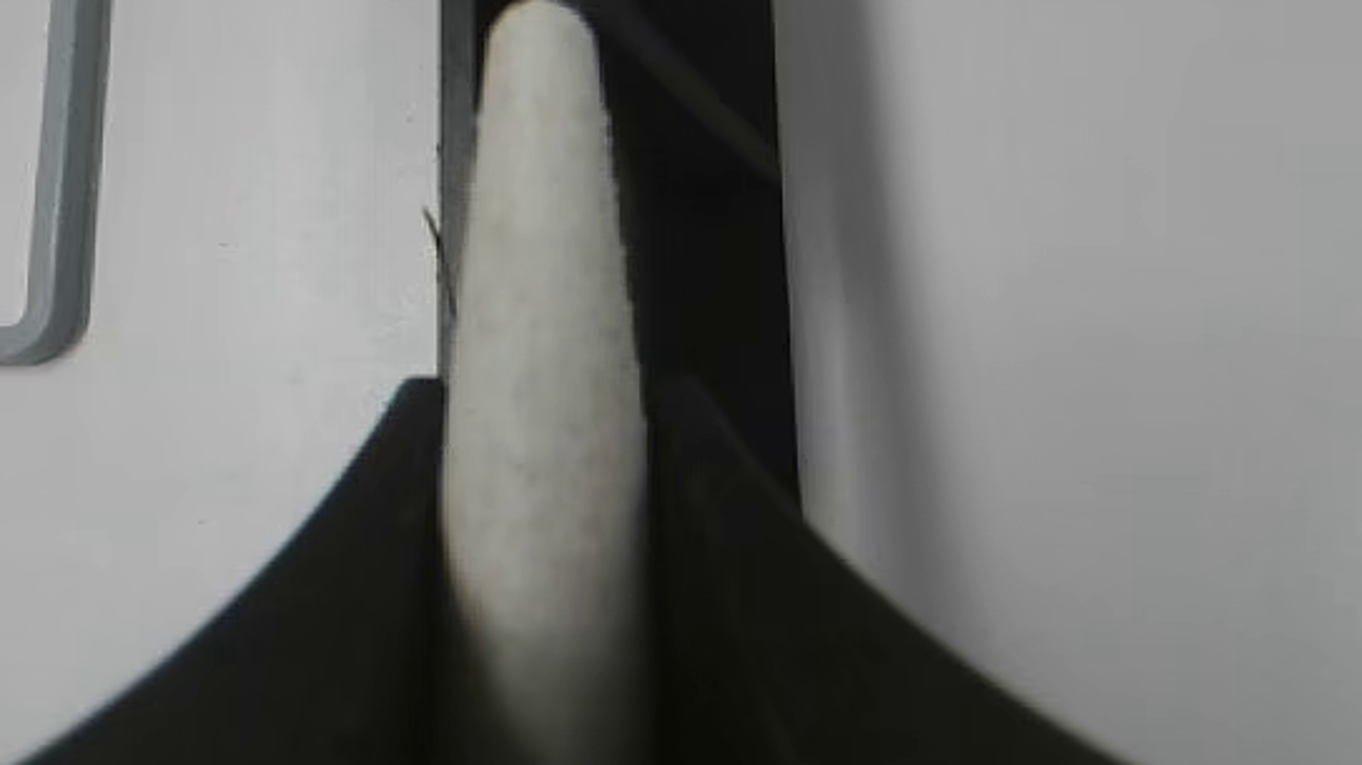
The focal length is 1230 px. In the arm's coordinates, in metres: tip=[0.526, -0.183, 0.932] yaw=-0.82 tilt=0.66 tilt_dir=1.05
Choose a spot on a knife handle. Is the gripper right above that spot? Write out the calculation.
Knife handle: at (548, 342)
Where the gripper would land: (551, 475)
Offset right in the image ≈ 0.005 m
Offset up in the image ≈ 0.010 m
Image right, in the arm's axes = (cos(yaw), sin(yaw)) = (cos(-0.82), sin(-0.82)) = (0.682, -0.731)
Image up, in the arm's axes = (-sin(yaw), cos(yaw)) = (0.731, 0.682)
Move = offset right * image right + offset up * image up = 0.005 * (0.682, -0.731) + 0.010 * (0.731, 0.682) = (0.011, 0.003) m
Target = tip + move = (0.526, -0.183) + (0.011, 0.003) = (0.537, -0.180) m
Distance to move = sqrt(0.011^2 + 0.003^2) = 0.011 m
Lined up (within 0.02 m)? 0.011 < 0.02, so yes
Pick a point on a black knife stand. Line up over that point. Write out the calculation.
Black knife stand: at (698, 38)
Where the gripper would land: (551, 475)
Offset right in the image ≈ 0.004 m
Offset up in the image ≈ 0.097 m
Image right, in the arm's axes = (cos(yaw), sin(yaw)) = (cos(-0.82), sin(-0.82)) = (0.682, -0.731)
Image up, in the arm's axes = (-sin(yaw), cos(yaw)) = (0.731, 0.682)
Move = offset right * image right + offset up * image up = 0.004 * (0.682, -0.731) + 0.097 * (0.731, 0.682) = (0.074, 0.063) m
Target = tip + move = (0.526, -0.183) + (0.074, 0.063) = (0.600, -0.120) m
Distance to move = sqrt(0.074^2 + 0.063^2) = 0.097 m
Lined up to begin with (within 0.02 m)? 0.097 >= 0.02, so no
